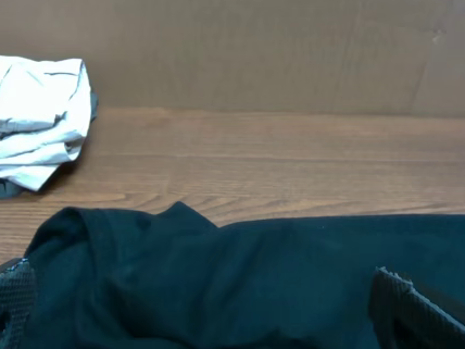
The dark fabric near (155,279): left or right of the hand?
=> left
vertical gripper-frame offset to the dark fabric near (155,279) (centimetres)? Leave out the unit. Positive means up.
=> -11
What distance along the pointing axis separates the jaws from the dark fabric near (155,279) (centimetres)? Leave out the unit.
=> 11
